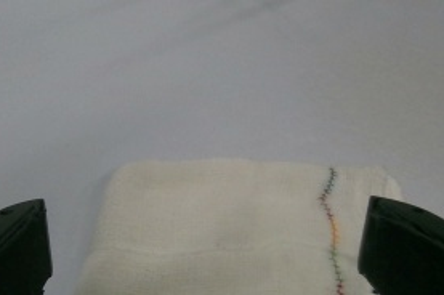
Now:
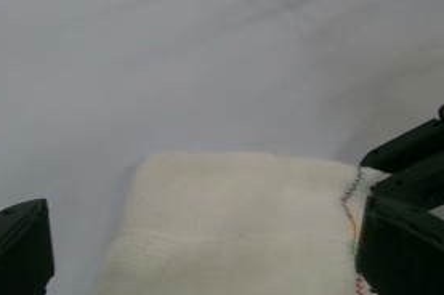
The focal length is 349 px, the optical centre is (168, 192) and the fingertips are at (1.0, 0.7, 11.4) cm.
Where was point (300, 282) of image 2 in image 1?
[280, 293]
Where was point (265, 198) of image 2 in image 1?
[243, 205]
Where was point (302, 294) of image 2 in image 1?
out of view
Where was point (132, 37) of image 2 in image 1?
[111, 38]
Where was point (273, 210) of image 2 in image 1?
[251, 218]
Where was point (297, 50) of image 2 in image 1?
[277, 51]
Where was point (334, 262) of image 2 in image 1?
[314, 269]
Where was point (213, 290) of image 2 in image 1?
out of view
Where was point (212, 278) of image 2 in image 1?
[191, 291]
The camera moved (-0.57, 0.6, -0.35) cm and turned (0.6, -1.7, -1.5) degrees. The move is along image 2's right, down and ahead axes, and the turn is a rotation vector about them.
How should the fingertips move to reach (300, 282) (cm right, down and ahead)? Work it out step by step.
Match in image 1: (280, 293)
Lens distortion: small
Corrected for the turn = (280, 293) rotated by (-0.6, 1.7, 1.5) degrees = (289, 301)
Parallax in y = 301 - 282 = 19 px
Pixels from centre = 301 - 192 = 109 px
Depth = (focal length × move down - pixels from centre × move ahead) / parallax = (349 × 0.6 - 109 × (-0.35)) / 19 = (209.4 - (-38.15)) / 19 = 247.55 / 19 = 13.0 cm
Right of the camera = (x - centre x) × depth / focal length = (300 - 168) × 13.0 / 349 = 4.9 cm
Down from the camera = (y - centre y) × depth / focal length = (282 - 192) × 13.0 / 349 = 3.4 cm
From the fingertips = (right, down, depth) - fingertips = (4.9, 3.4, 13.0) - (1.0, 0.7, 11.4) = (3.9, 2.7, 1.6) cm
If I closed now, would that point be between the fingertips? no
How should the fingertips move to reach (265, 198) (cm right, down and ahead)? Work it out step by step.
Match in image 1: (243, 205)
Lens distortion: small
Corrected for the turn = (243, 205) rotated by (-0.6, 1.7, 1.5) degrees = (254, 211)
Parallax in y = 211 - 198 = 13 px
Pixels from centre = 211 - 192 = 19 px
Depth = (focal length × move down - pixels from centre × move ahead) / parallax = (349 × 0.6 - 19 × (-0.35)) / 13 = (209.4 - (-6.65)) / 13 = 216.05 / 13 = 16.6 cm
Right of the camera = (x - centre x) × depth / focal length = (265 - 168) × 16.6 / 349 = 4.6 cm
Down from the camera = (y - centre y) × depth / focal length = (198 - 192) × 16.6 / 349 = 0.3 cm
From the fingertips = (right, down, depth) - fingertips = (4.6, 0.3, 16.6) - (1.0, 0.7, 11.4) = (3.6, -0.4, 5.2) cm
If I closed now, would that point be between the fingertips? no
